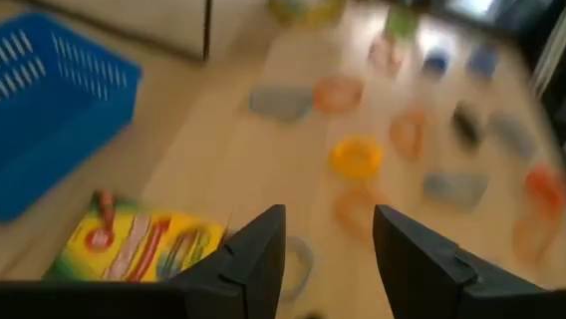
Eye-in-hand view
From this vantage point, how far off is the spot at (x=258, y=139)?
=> Roughly 32.6 cm.
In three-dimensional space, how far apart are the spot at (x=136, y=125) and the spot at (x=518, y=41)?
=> About 68.1 cm.
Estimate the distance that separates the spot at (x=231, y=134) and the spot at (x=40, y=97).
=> It comes to 16.9 cm.
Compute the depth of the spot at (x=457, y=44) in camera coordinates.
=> It's about 54.0 cm away.
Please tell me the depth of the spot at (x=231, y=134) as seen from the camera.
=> Approximately 32.1 cm.
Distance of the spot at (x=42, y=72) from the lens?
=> Close to 30.2 cm.
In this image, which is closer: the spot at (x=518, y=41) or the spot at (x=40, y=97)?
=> Closer: the spot at (x=40, y=97)
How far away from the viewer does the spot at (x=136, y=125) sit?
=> That's 30.3 cm.
